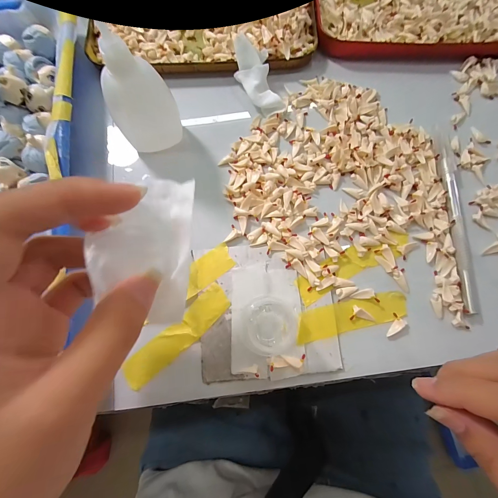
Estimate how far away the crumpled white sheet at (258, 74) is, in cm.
22.7
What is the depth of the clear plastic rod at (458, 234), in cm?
20.2
